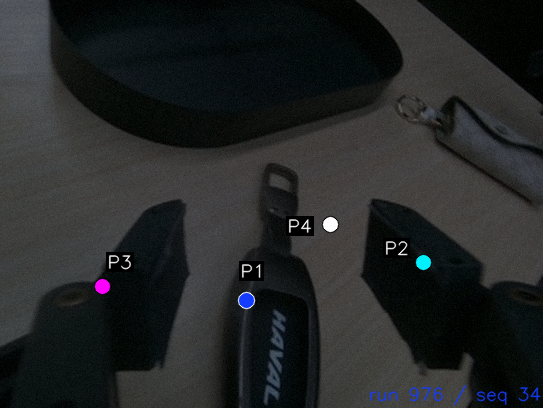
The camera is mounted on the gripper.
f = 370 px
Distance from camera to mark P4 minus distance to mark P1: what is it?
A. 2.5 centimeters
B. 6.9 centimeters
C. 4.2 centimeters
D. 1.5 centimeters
B.

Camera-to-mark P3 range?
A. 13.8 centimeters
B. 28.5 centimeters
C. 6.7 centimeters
C.

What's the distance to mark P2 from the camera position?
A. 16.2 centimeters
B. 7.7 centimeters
B.

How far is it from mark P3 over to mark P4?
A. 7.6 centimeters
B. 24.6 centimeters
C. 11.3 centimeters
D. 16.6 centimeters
D.

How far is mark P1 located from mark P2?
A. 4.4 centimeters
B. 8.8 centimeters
B.

